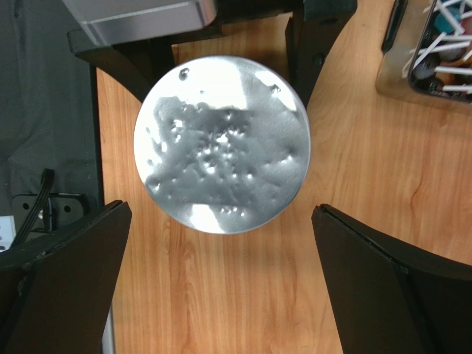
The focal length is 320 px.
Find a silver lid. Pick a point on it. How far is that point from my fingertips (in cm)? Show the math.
Where the fingertips would meet: pixel (219, 212), depth ≈ 14.9 cm
Silver lid: pixel (221, 134), depth ≈ 14.8 cm
Forward = object depth − fingertip depth = 14.8 − 14.9 = -0.1 cm
Right of the fingertips ≈ 0.1 cm
Down from the fingertips ≈ -3.6 cm
Straight-line distance = √(forward² + right² + down²) = √((-0.1)² + 0.1² + (-3.6)²) = 3.6 cm
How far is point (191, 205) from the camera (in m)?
0.15
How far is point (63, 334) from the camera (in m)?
0.09
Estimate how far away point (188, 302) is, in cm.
28.4
